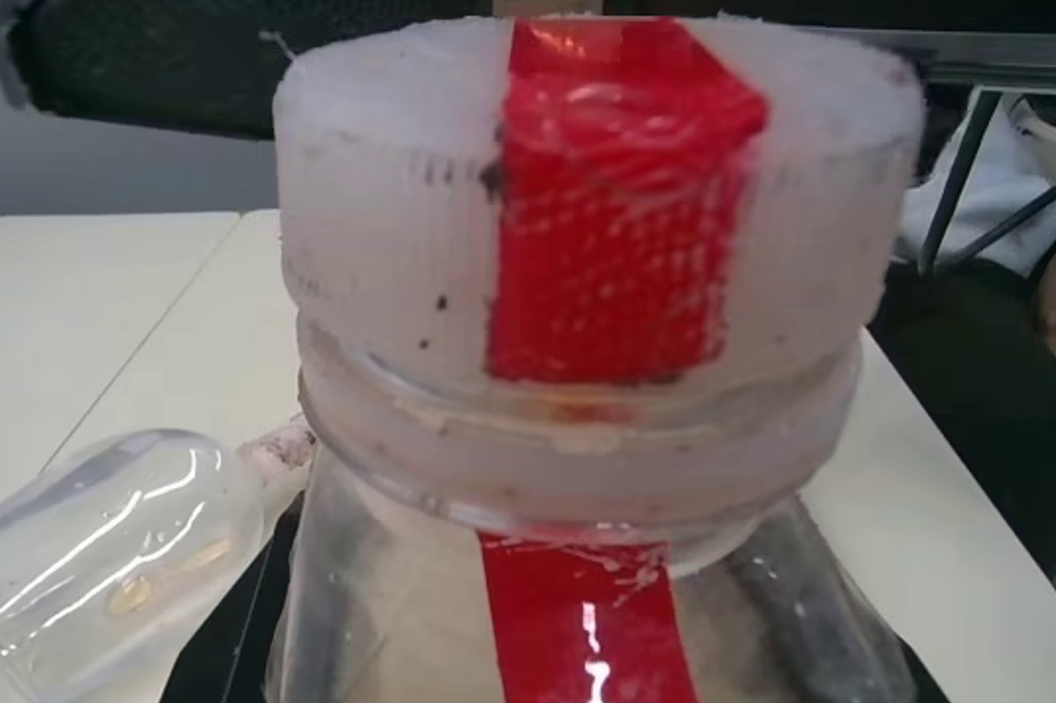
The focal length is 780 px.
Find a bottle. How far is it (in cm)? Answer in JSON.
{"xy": [708, 219], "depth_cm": 5.8}
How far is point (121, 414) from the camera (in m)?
0.361
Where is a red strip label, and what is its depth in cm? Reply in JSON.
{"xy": [601, 217], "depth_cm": 5.7}
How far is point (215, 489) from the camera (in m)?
0.236
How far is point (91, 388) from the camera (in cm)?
38.1
